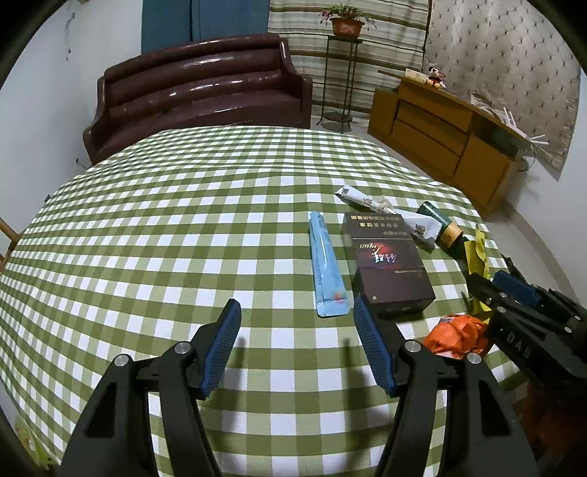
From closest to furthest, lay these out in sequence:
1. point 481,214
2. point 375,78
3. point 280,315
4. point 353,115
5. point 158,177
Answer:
point 280,315 < point 158,177 < point 481,214 < point 375,78 < point 353,115

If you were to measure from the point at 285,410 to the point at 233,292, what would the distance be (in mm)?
92

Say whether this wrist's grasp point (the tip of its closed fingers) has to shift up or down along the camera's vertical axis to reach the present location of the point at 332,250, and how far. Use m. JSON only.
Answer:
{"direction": "up", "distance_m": 0.031}

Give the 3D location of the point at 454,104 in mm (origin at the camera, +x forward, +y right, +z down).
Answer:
(972, 1041, -931)

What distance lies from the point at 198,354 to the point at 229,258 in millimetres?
115

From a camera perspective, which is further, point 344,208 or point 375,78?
point 375,78

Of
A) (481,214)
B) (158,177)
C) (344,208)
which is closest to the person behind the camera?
(344,208)

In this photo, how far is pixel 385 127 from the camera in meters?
1.713

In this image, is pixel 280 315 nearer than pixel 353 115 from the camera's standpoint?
Yes

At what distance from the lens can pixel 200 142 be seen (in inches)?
15.01

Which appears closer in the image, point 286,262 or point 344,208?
point 286,262

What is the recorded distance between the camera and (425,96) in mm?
1162

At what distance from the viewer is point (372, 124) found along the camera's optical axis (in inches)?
72.14

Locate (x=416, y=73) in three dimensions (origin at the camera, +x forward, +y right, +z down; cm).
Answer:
(125.9, 101.3, -144.2)

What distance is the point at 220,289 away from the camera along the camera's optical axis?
6.31 inches

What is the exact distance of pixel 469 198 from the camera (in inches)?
46.95

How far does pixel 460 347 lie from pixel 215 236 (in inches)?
8.42

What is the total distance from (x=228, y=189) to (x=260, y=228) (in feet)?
0.251

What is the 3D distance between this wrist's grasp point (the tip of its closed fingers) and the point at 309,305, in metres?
0.028

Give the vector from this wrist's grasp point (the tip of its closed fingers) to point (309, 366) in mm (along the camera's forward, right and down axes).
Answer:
(-4, 8, 41)

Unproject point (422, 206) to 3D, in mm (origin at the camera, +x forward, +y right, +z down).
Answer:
(206, 133, -42)

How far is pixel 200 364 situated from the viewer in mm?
67

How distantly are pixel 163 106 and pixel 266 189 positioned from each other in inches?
76.23

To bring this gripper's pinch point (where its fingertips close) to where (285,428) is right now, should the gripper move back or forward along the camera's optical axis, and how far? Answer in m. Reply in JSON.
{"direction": "back", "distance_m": 0.032}

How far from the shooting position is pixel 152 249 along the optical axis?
0.182 m

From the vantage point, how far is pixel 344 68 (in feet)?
5.188

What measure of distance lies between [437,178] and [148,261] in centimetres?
180.8
